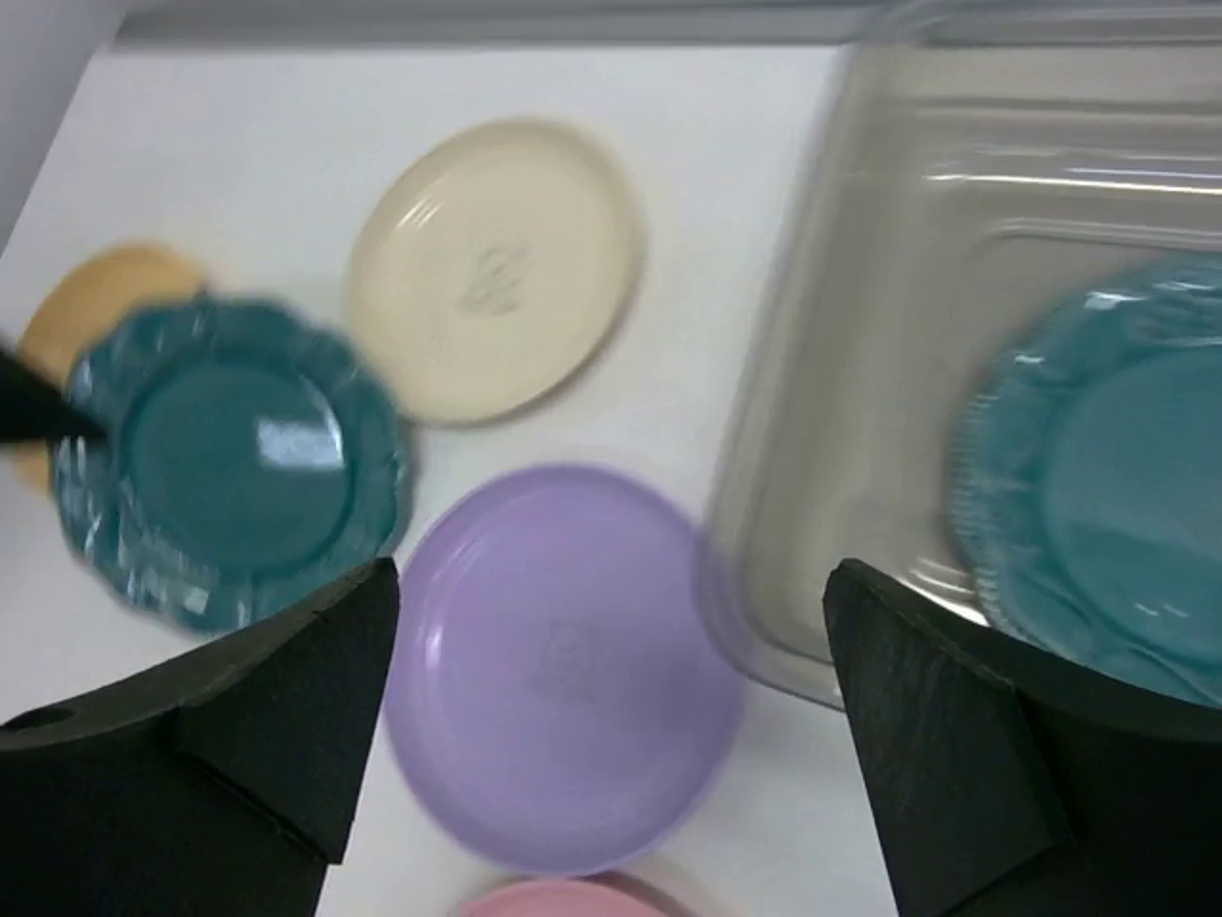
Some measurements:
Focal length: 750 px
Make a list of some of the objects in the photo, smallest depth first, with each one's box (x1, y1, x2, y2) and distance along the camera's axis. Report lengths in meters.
teal scalloped plate: [951, 256, 1222, 705], 0.316 m
clear plastic bin: [712, 2, 1222, 705], 0.380 m
purple plate: [384, 466, 743, 875], 0.385 m
teal scalloped plate: [53, 294, 412, 632], 0.444 m
cream plate: [349, 120, 643, 424], 0.466 m
cream plate: [13, 243, 204, 491], 0.582 m

